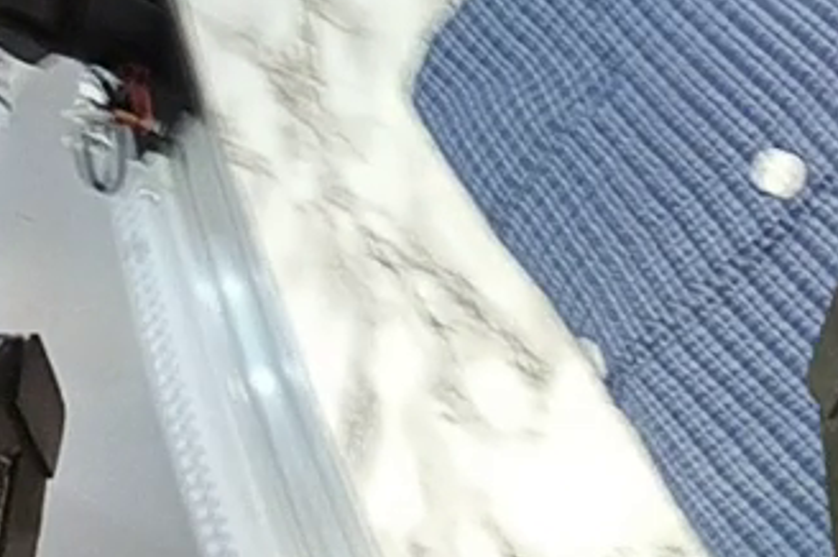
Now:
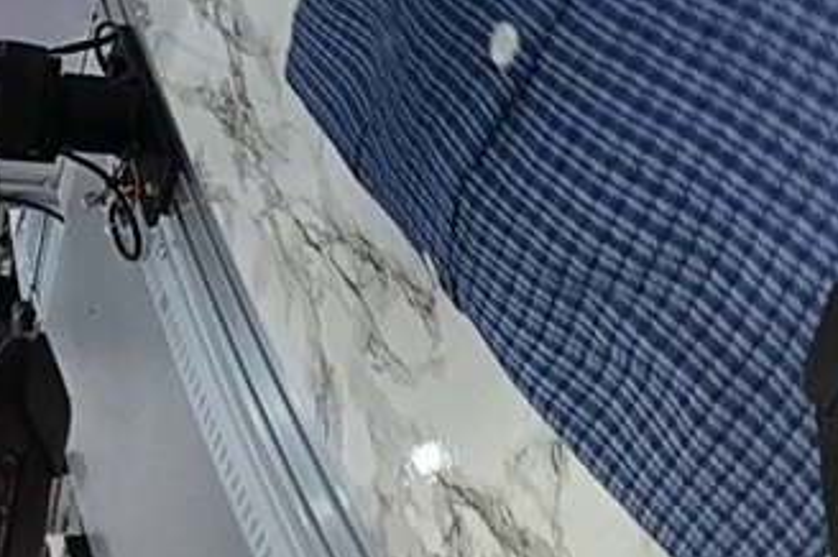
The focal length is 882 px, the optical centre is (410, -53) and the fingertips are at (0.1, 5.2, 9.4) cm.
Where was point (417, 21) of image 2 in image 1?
[646, 104]
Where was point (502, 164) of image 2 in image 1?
[749, 289]
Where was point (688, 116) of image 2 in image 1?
out of view
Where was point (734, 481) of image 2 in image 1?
out of view
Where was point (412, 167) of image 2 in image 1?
[608, 259]
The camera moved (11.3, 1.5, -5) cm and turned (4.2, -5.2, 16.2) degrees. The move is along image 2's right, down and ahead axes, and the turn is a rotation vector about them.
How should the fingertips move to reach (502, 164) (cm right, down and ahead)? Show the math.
Match in image 1: (749, 289)
Lens distortion: too large to triangulate
Depth: about 25.6 cm
Right of the camera: about 2.7 cm
Down from the camera: about 6.5 cm
Offset = (right, down, depth) - fingertips = (2.7, 6.5, 25.6) - (0.1, 5.2, 9.4) = (2.6, 1.3, 16.2) cm
Would closing now pinch that exact spot? no
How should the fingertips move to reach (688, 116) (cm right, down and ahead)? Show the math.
Match in image 1: out of view, so can't triangulate
Depth: about 21.1 cm
Right of the camera: about 7.0 cm
Down from the camera: about 4.2 cm
Offset = (right, down, depth) - fingertips = (7.0, 4.2, 21.1) - (0.1, 5.2, 9.4) = (6.9, -1.0, 11.7) cm
Would closing now pinch that exact spot? no
